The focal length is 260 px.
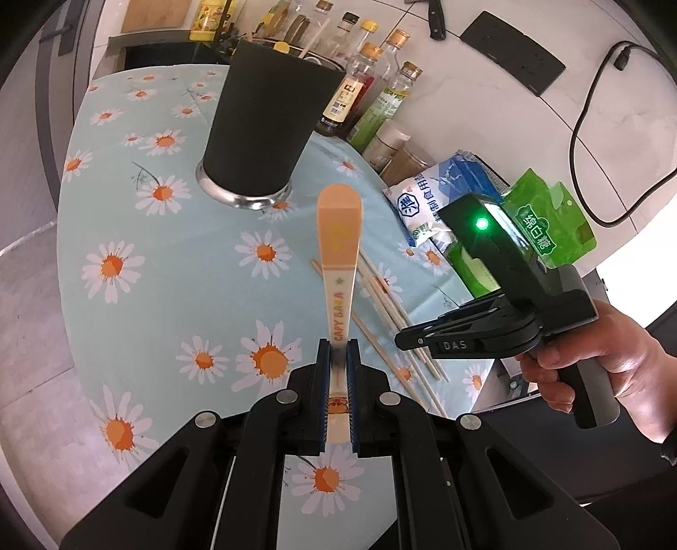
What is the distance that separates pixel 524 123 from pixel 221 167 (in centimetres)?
43.2

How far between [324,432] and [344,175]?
0.379m

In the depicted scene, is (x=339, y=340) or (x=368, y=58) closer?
(x=339, y=340)

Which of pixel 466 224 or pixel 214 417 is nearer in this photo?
pixel 214 417

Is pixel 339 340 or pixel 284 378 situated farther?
pixel 284 378

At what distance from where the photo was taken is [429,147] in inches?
16.08

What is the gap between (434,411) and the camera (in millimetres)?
239

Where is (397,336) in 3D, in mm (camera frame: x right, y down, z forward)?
(56, 53, 249)

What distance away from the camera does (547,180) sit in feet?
0.946

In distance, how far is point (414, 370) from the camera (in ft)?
0.838

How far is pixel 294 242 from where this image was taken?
0.265m

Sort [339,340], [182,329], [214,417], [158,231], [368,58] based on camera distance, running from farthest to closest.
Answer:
[368,58] > [158,231] > [182,329] > [339,340] > [214,417]

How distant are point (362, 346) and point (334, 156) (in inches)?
12.46

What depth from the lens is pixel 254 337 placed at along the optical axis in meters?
0.196

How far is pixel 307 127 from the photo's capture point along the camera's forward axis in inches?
8.46

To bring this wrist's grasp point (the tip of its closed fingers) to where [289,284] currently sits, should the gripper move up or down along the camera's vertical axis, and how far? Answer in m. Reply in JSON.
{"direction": "up", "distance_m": 0.033}

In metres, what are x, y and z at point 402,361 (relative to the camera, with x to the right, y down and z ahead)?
(0.063, 0.080, 0.254)

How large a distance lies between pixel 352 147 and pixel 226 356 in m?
0.421

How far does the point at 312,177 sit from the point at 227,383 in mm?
283

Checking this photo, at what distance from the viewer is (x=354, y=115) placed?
0.423 m

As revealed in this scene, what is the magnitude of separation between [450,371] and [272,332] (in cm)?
21.2

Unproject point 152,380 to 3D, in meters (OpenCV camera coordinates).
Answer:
(-0.132, 0.068, 0.139)

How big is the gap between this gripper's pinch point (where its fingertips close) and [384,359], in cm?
12.9

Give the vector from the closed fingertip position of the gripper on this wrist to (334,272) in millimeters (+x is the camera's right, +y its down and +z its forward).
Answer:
(-2, -38, -48)

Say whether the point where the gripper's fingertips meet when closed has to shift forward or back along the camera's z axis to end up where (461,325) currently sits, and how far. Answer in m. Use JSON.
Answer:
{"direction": "forward", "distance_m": 0.034}

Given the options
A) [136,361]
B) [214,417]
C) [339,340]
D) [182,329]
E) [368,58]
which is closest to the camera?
[214,417]

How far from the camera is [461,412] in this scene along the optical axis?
0.256 metres
